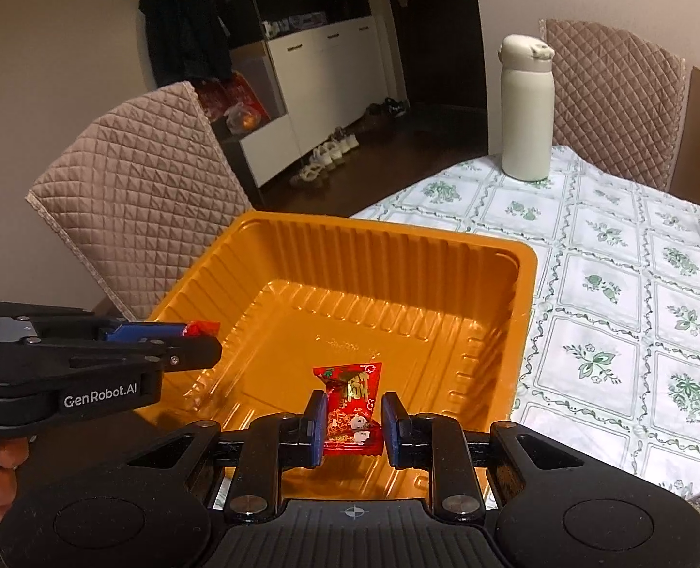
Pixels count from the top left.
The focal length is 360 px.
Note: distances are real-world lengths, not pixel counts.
point column 301, row 155 / point column 208, row 312 distance - 210.0 cm
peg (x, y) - Not found
more remote of point column 503, row 278 and point column 98, row 155 - Point column 98, row 155
